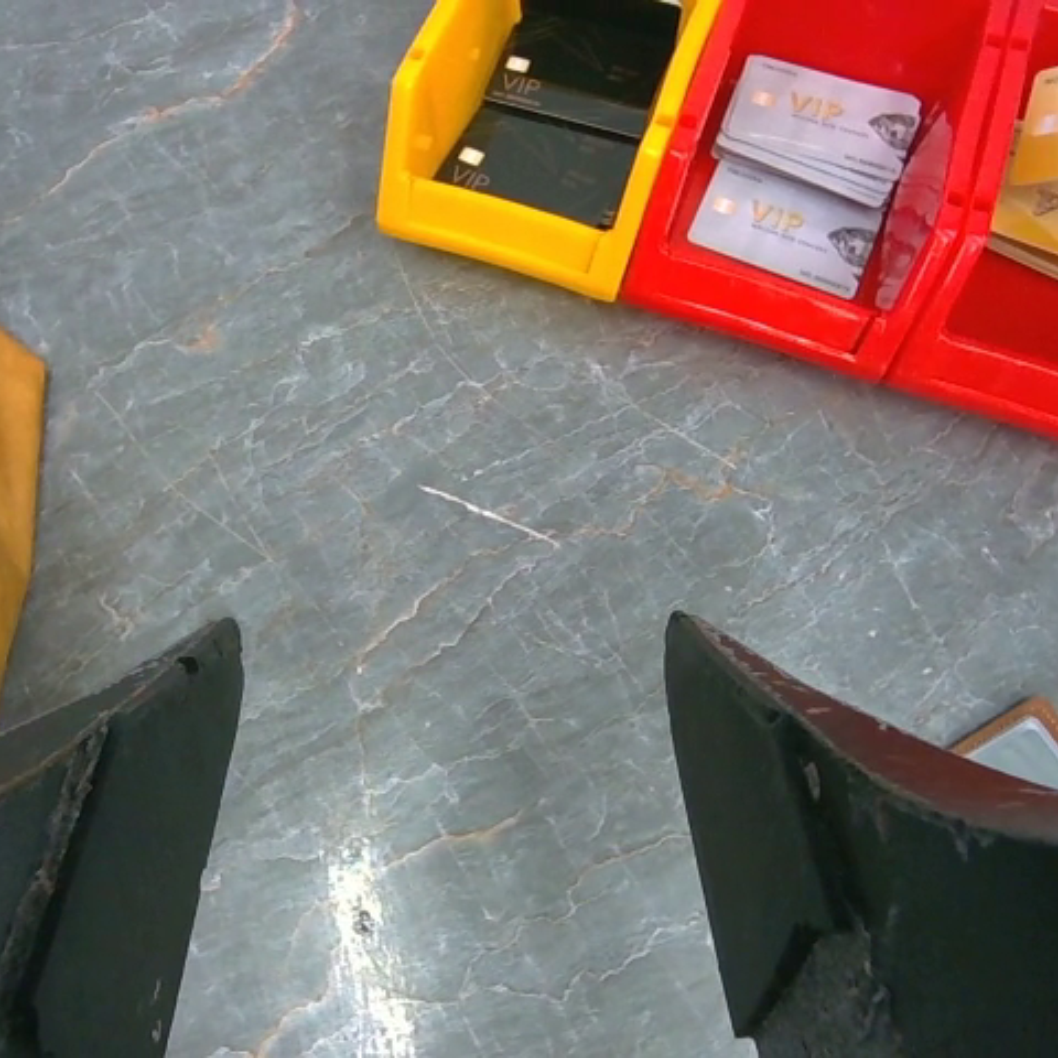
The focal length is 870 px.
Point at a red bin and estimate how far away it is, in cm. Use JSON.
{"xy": [942, 49], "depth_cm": 40.2}
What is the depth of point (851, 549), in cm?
37.9
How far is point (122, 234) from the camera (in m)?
0.448
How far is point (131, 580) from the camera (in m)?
0.388
